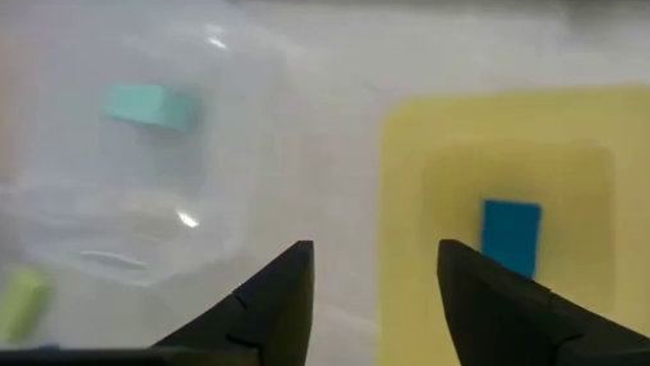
How far do you reckon the yellow tray at x=649, y=272 is from the point at x=125, y=260, in cm? Just the number.
Answer:
37.1
i need the depth for the yellow tray at x=649, y=272
In cm, please. Just the number.
Answer:
21.2
what is distance of the point at x=76, y=83 to the camera
In cm, please. Just the number.
Answer:
40.4
Give me the depth of the point at x=460, y=139. In cm, please. Just the number.
Answer:
25.8
